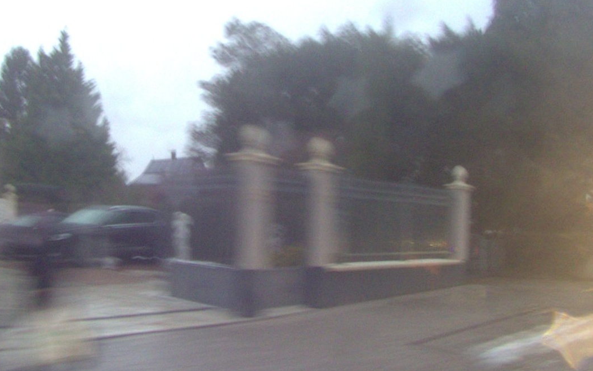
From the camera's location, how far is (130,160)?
248ft

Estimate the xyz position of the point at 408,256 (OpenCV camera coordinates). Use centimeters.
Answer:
(223, 140, 1192)

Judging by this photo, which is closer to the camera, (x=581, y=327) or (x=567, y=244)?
(x=581, y=327)

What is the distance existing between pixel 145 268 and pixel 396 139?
8.42 m

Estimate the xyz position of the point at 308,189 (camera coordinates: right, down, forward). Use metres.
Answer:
(0.18, 0.07, 9.50)

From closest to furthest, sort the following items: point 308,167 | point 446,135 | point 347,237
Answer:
point 308,167 → point 347,237 → point 446,135

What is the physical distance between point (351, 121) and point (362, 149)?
29.3 inches

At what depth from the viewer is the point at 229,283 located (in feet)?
27.5

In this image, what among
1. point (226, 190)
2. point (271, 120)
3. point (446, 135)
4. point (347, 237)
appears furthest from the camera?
point (271, 120)

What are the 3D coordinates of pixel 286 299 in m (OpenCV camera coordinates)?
(-0.16, 1.76, 9.00)

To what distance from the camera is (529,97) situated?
16218 millimetres

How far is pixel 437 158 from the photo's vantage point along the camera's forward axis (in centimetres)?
1690

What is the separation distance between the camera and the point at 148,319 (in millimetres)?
7317

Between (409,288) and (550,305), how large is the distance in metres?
2.42

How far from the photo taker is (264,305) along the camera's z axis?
845 cm

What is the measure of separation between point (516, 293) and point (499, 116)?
543cm

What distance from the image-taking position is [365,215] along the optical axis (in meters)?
12.5

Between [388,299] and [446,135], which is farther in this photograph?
[446,135]

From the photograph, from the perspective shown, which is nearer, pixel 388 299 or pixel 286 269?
pixel 286 269

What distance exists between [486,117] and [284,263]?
810 centimetres

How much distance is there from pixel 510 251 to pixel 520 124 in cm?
419

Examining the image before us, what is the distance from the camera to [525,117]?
1631 cm

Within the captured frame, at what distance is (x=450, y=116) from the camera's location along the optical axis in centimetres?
1668
